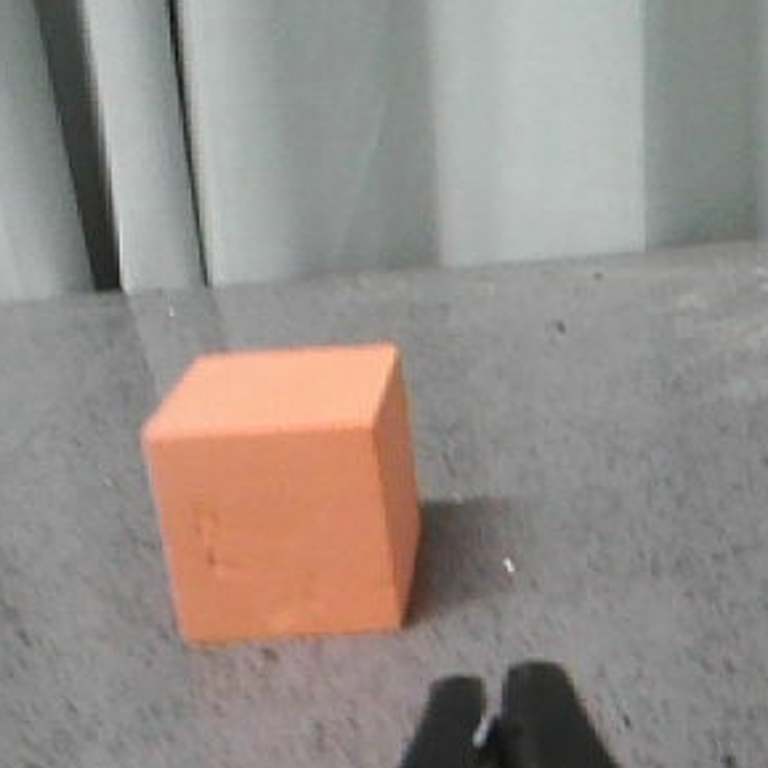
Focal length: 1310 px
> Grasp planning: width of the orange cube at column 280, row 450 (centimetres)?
about 7.4 cm
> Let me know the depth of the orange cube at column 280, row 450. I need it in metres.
about 0.333 m
